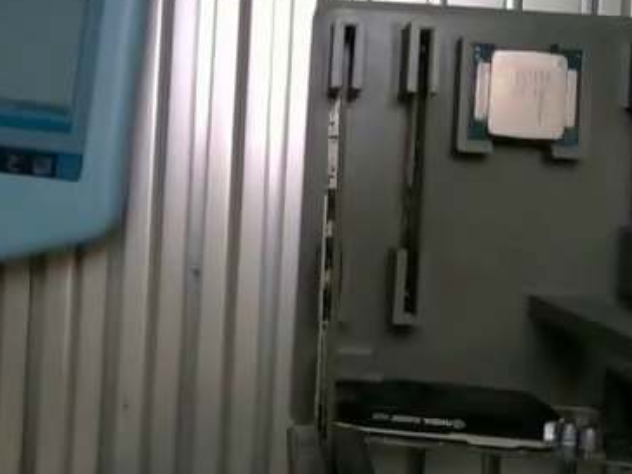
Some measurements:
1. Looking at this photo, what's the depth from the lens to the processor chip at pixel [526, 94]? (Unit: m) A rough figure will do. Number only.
0.33
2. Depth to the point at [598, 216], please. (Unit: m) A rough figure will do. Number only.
0.35
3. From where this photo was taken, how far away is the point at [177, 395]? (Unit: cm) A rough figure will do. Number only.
35
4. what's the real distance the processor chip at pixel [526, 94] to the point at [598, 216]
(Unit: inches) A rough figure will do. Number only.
3
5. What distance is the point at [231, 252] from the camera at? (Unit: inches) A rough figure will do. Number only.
14
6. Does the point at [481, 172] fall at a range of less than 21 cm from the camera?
no
